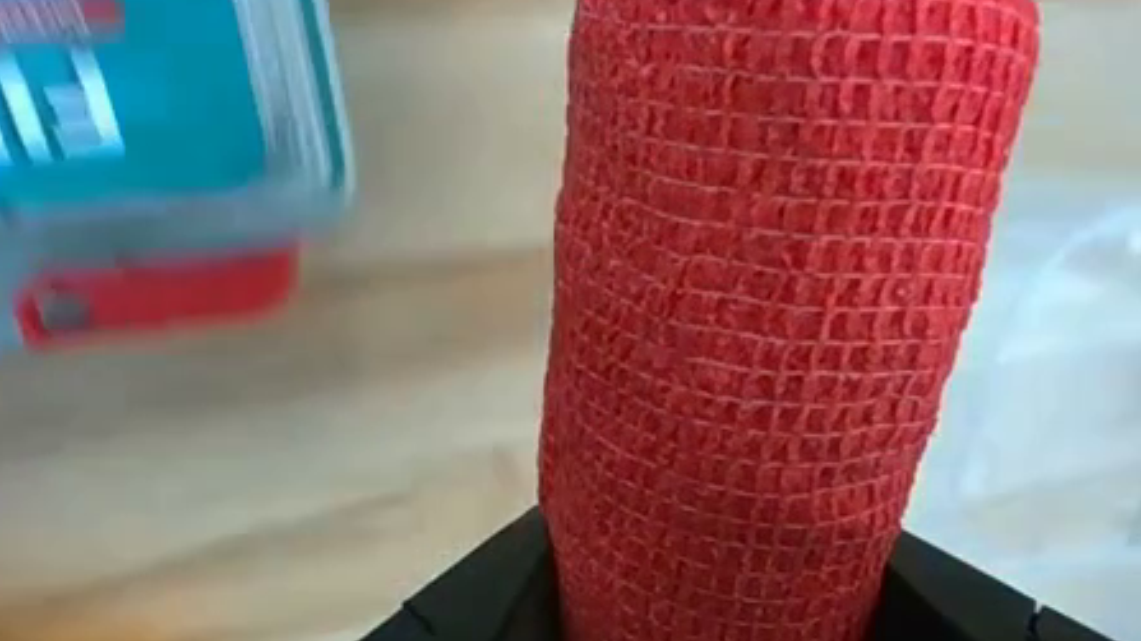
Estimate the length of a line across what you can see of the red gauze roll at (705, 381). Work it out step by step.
True size ≈ 3.7 cm
Edge pixels: (547, 368), (939, 402)
Size in the image = √((939 − 547)² + (402 − 368)²) = 393 px
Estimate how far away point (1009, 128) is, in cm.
6.7
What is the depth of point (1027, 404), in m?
0.235
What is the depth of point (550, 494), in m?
0.087
